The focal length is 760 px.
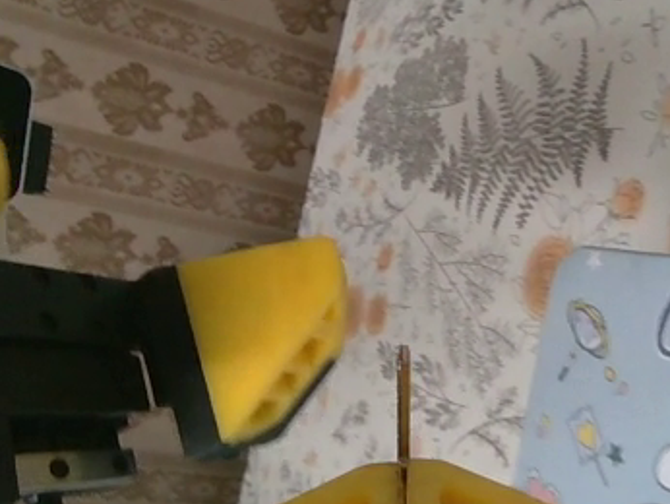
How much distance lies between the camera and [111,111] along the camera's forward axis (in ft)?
2.298

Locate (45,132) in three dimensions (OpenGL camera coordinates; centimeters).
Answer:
(-9.0, 3.7, -24.1)

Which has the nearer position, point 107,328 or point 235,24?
point 107,328

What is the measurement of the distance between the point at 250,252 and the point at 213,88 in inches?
21.38

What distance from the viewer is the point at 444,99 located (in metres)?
0.485

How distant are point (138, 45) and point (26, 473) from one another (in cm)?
56.9

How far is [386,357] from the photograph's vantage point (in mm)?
489

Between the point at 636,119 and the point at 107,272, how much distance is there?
52.5 centimetres

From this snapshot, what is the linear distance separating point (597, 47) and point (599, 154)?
0.056 meters

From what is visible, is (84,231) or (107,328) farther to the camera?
(84,231)

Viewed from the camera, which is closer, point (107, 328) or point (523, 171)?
point (107, 328)

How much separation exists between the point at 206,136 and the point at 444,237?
1.165ft

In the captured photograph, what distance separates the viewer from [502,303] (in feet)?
1.272

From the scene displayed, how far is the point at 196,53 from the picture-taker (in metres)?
0.724

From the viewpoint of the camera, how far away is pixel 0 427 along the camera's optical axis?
0.192 meters

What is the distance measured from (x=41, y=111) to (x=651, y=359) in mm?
611

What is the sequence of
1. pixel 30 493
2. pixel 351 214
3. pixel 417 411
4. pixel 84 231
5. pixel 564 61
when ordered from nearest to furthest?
pixel 30 493, pixel 564 61, pixel 417 411, pixel 351 214, pixel 84 231

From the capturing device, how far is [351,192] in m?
0.593

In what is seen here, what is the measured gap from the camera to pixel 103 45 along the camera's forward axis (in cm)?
69.3

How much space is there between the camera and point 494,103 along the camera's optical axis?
1.412 ft

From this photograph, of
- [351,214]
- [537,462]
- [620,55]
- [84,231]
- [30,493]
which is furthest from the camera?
[84,231]

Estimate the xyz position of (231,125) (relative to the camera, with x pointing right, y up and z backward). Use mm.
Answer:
(-100, 124, -743)

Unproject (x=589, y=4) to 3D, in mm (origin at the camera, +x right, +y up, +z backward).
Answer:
(128, 124, -366)
